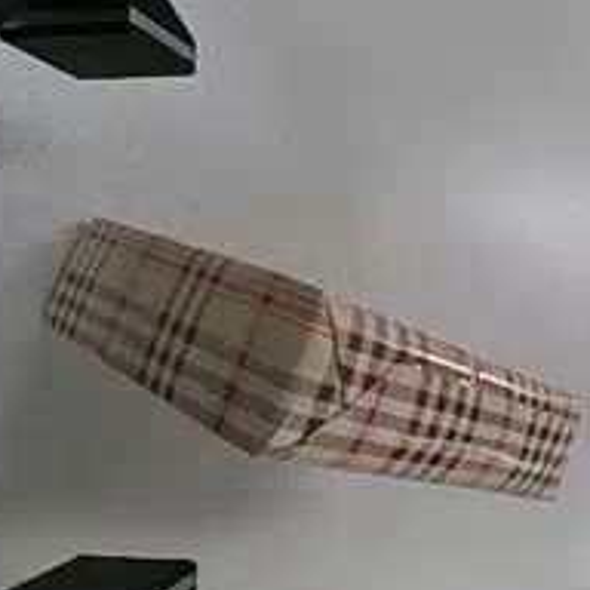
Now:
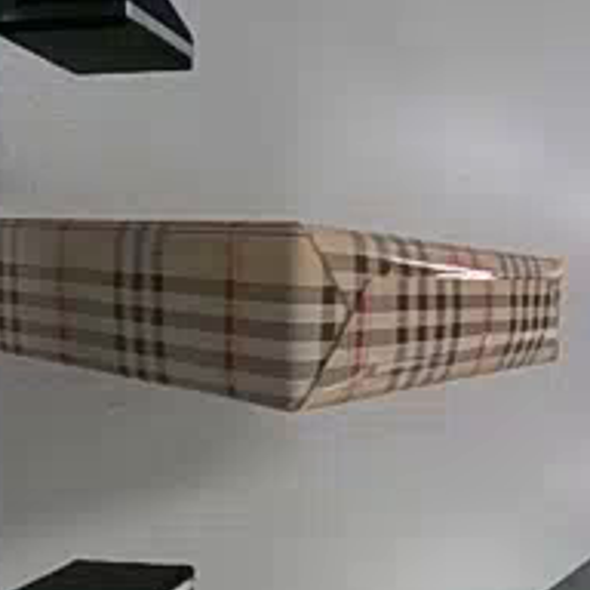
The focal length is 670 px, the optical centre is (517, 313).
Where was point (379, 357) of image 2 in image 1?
moved
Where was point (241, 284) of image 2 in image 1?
moved
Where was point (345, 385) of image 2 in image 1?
moved
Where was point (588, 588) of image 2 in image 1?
out of view
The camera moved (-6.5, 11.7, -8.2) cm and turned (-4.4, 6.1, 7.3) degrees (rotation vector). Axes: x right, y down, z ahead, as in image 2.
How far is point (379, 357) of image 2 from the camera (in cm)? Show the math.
Same point in image 1: it moved, so can't triangulate
Estimated depth ~ 12.1 cm
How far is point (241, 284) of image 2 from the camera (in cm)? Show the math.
Same point in image 1: it moved, so can't triangulate
Estimated depth ~ 10.9 cm
